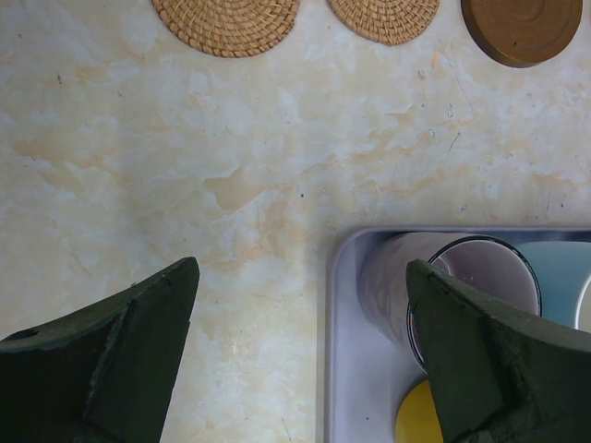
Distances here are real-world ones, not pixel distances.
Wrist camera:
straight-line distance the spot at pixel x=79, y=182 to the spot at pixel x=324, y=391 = 23.5 cm.
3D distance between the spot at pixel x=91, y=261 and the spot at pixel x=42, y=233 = 3.6 cm.
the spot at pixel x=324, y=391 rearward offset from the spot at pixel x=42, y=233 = 4.2 cm.
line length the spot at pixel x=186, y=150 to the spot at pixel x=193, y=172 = 1.6 cm.
